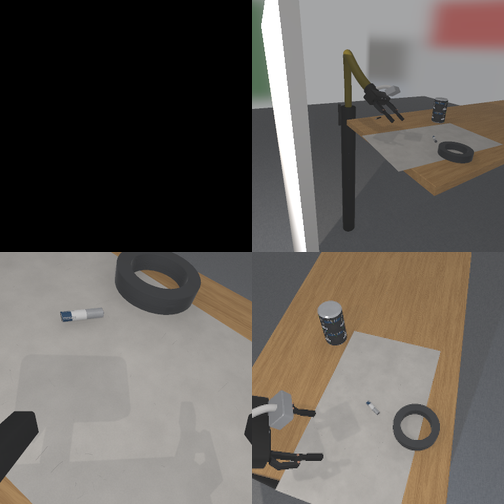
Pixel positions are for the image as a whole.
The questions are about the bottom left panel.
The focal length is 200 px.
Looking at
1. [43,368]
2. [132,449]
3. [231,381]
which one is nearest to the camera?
[132,449]

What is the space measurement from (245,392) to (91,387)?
15.9 centimetres

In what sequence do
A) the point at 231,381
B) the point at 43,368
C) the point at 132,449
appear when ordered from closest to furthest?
the point at 132,449
the point at 43,368
the point at 231,381

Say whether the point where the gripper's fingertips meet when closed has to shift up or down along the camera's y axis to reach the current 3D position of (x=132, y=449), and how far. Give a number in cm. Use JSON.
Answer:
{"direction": "down", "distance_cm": 3.4}

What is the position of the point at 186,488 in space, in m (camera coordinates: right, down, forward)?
(0.046, 0.084, 0.152)

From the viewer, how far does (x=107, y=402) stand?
180mm

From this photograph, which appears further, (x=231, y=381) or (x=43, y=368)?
(x=231, y=381)

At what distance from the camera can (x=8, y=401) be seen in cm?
16.9

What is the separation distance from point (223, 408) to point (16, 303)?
23.9 cm

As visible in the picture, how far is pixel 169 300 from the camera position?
0.768 ft

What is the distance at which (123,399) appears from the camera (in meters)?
0.183

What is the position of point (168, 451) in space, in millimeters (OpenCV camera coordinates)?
(35, 60, 165)

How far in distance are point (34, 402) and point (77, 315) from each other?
0.327ft

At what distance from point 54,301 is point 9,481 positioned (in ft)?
0.592

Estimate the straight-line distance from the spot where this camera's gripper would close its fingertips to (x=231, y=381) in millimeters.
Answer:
155

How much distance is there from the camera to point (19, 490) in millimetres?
139

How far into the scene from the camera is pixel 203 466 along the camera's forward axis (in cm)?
16.2

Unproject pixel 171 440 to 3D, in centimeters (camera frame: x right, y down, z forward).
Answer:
(3.8, 5.3, 17.0)

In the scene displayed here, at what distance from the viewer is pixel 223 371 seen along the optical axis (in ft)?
0.718

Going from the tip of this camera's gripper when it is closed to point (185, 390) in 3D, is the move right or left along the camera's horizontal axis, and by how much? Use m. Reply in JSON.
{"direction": "right", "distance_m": 0.051}

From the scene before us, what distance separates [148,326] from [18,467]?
18.2 centimetres

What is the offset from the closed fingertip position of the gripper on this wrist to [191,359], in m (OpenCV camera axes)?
(0.064, -0.043, 0.119)

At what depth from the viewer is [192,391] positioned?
0.653 feet

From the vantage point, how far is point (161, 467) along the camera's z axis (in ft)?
0.518

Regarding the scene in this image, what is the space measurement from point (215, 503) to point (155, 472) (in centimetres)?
5.0

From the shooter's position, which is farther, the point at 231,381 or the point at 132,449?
the point at 231,381
